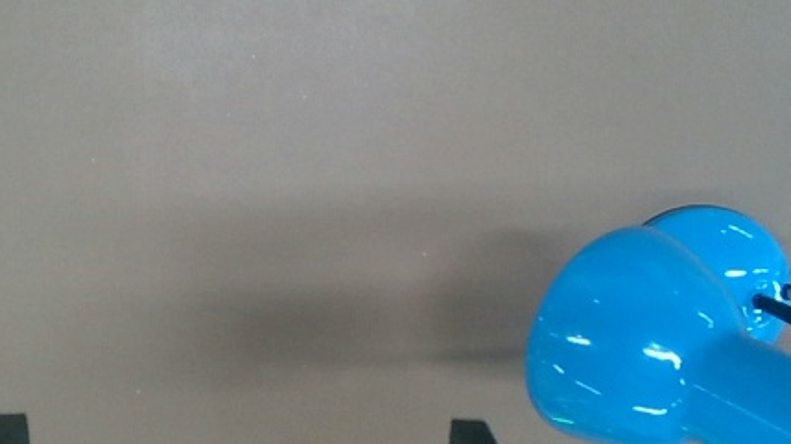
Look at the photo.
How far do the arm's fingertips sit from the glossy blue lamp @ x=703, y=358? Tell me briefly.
24cm.
